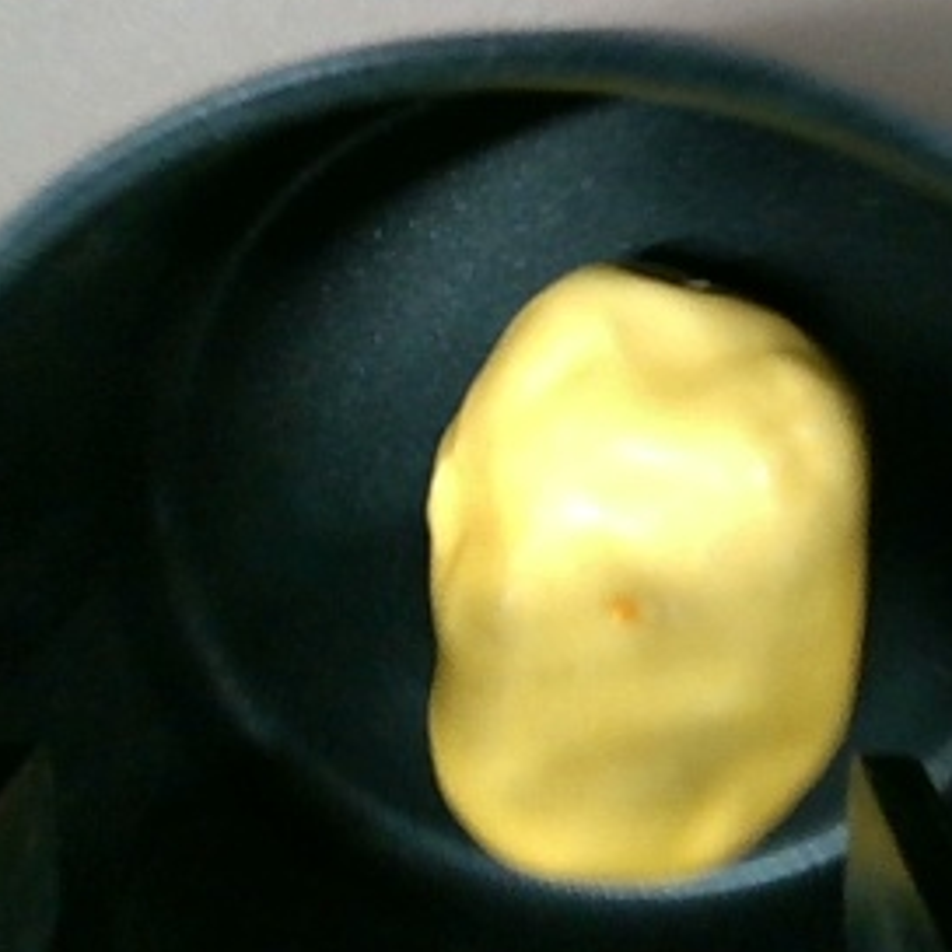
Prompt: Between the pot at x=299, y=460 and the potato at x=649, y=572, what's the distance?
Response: Approximately 0.07 metres

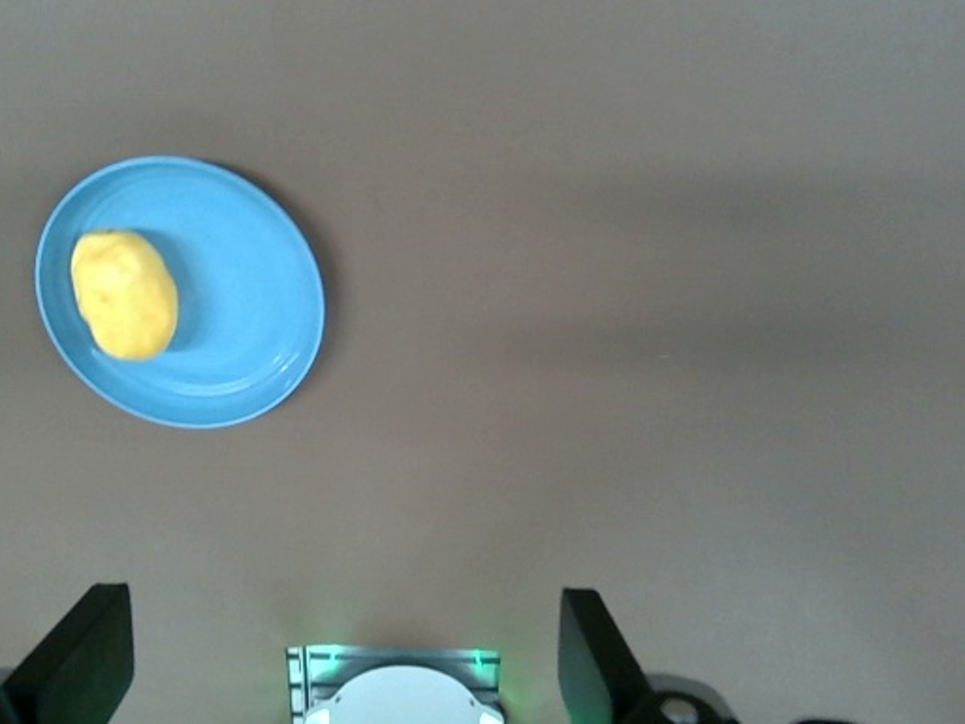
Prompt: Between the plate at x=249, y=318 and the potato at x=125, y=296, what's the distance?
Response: Approximately 0.09 metres

